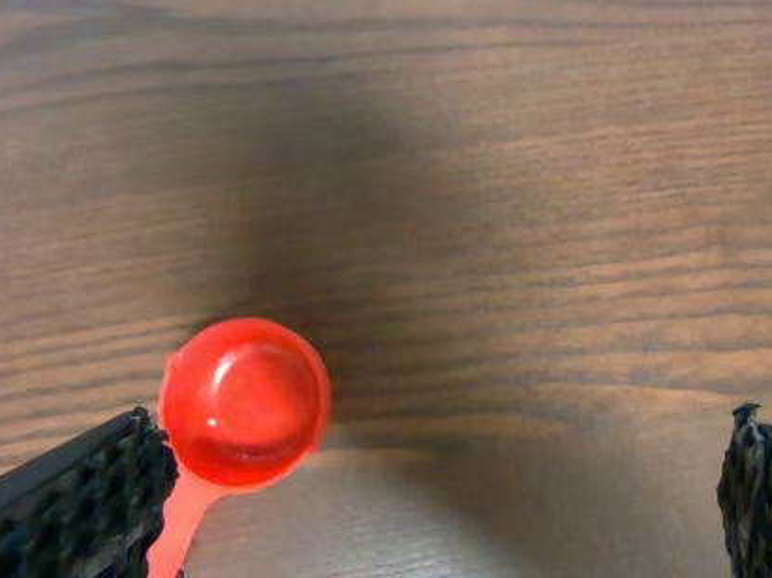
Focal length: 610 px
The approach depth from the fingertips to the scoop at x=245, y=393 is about 5.3 in.
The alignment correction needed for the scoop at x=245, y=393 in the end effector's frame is 3.5 in to the left and 4.0 in down.
